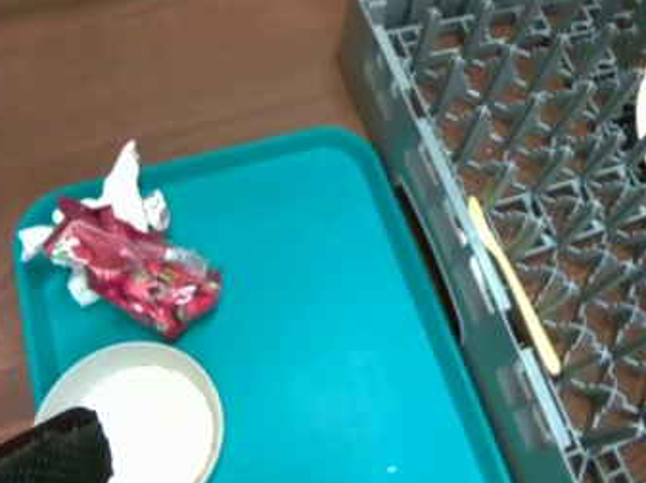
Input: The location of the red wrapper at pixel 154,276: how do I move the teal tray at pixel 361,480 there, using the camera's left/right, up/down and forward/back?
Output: left 5.8 inches, up 5.9 inches, back 0.5 inches
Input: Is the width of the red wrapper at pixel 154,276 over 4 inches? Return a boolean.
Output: false
